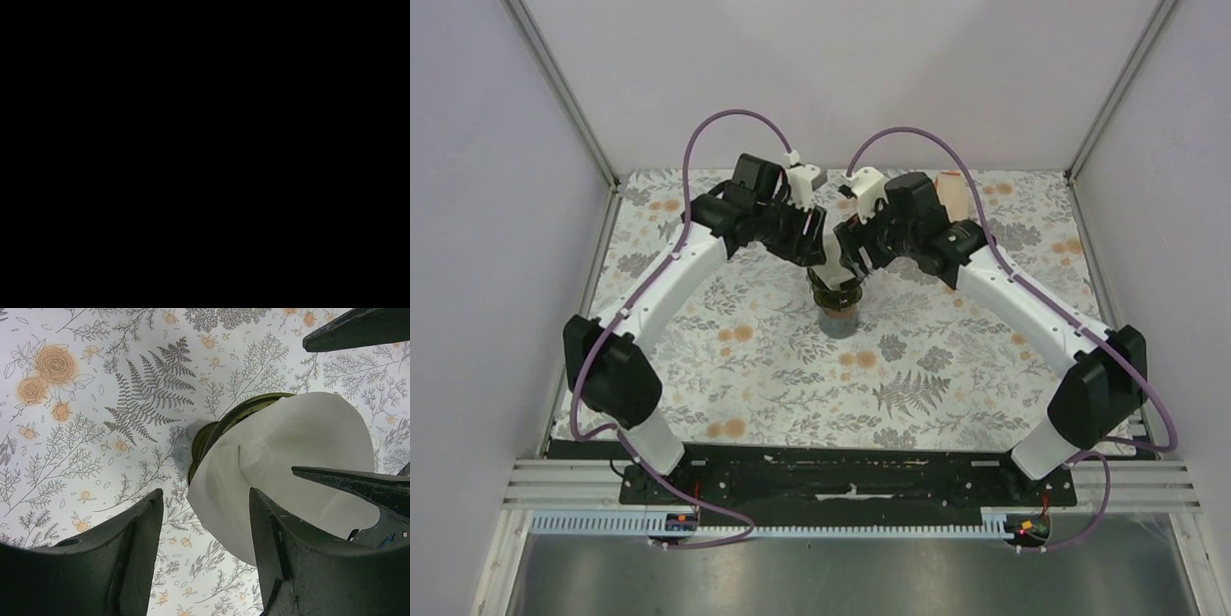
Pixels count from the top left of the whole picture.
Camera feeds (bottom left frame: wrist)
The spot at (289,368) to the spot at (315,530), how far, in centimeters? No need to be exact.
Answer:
Estimated: 34 cm.
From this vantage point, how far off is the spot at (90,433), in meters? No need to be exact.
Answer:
0.32 m from the camera.
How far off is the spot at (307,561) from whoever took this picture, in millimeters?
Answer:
64 mm.
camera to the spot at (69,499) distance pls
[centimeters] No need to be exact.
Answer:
It's about 32 cm away.
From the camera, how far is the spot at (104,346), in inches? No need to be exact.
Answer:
Approximately 12 in.
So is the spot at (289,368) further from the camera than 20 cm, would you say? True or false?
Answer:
true
